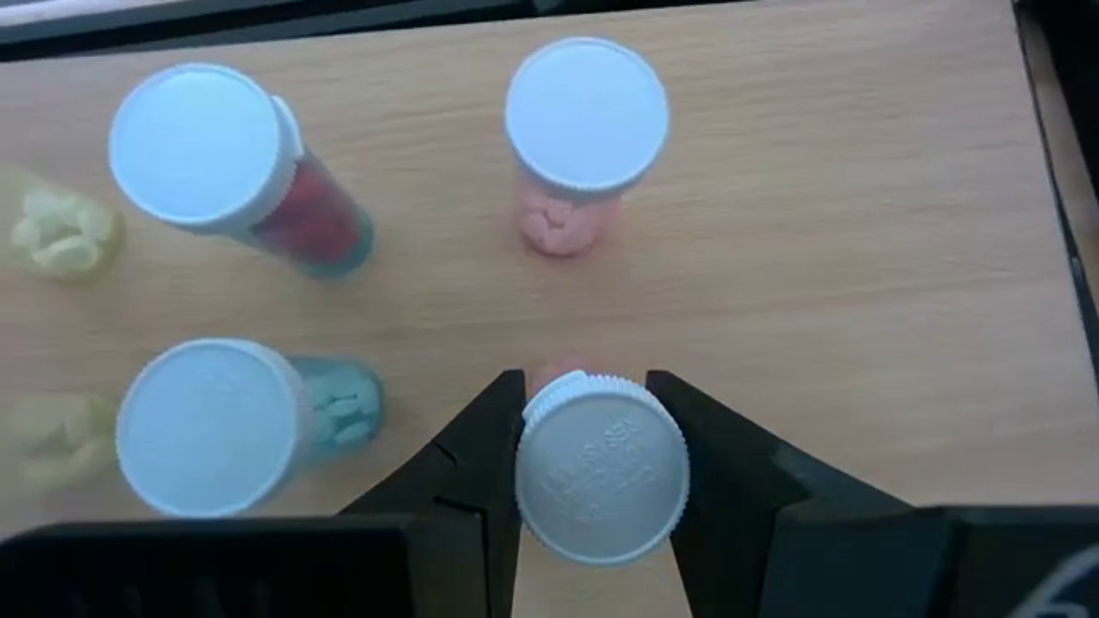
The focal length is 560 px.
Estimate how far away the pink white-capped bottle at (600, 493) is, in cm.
8.5
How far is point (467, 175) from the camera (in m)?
0.151
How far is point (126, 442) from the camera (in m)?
0.080
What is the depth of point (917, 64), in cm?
16.2
